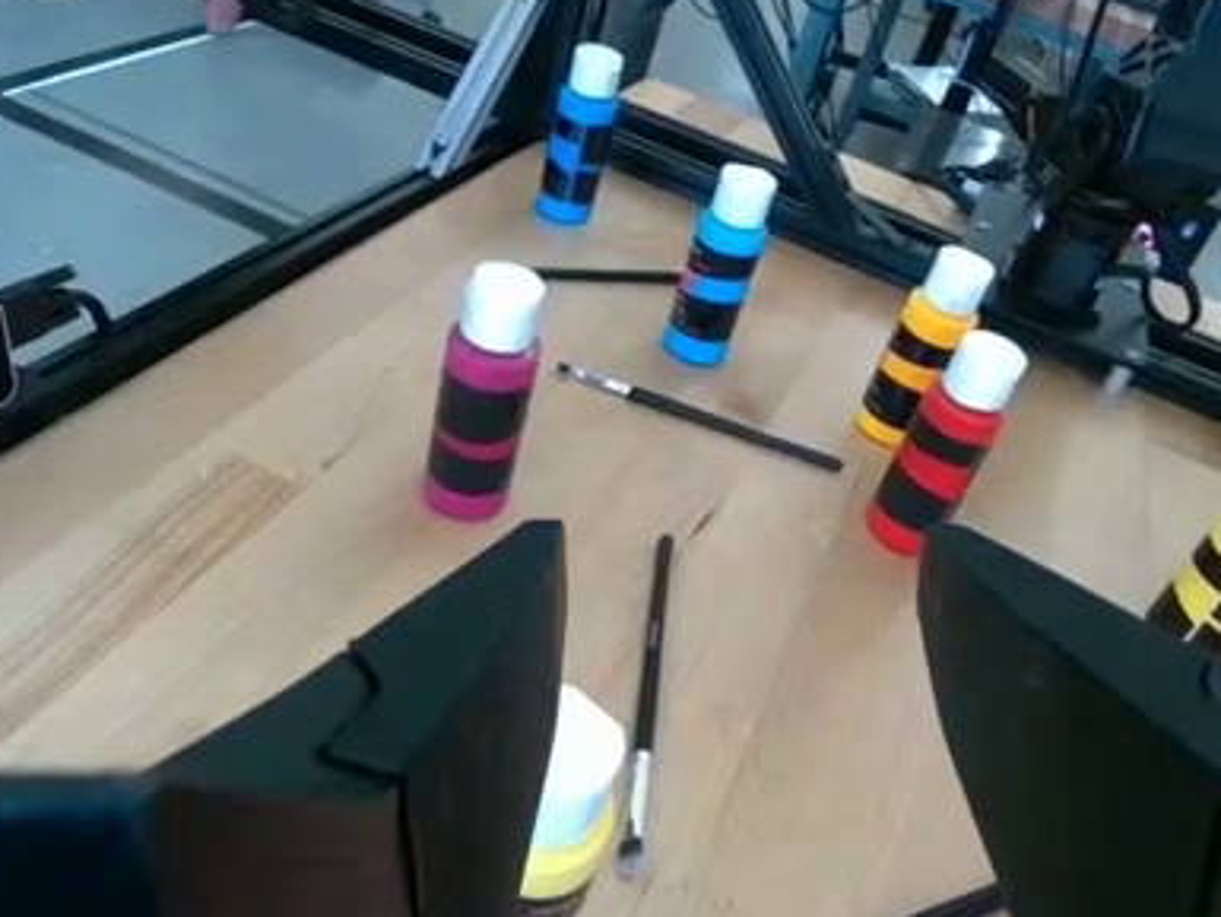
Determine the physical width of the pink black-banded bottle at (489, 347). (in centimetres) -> 3.2 centimetres
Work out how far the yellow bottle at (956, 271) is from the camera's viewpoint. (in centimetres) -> 46.5 centimetres
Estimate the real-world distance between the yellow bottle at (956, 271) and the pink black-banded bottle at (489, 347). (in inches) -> 8.8 inches
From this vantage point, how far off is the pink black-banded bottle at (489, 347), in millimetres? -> 357 millimetres
